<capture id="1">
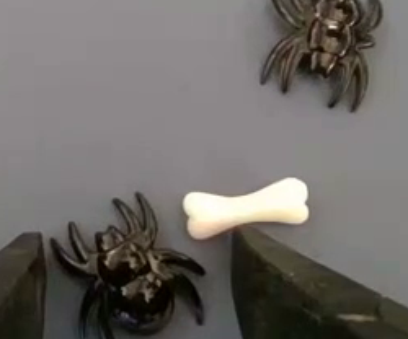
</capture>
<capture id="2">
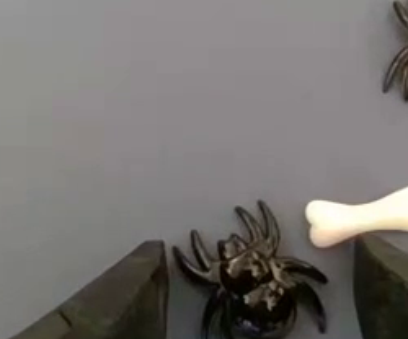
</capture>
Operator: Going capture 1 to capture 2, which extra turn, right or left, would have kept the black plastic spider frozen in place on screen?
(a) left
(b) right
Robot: (b) right
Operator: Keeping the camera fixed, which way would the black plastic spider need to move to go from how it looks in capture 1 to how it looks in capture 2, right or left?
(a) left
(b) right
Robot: (b) right
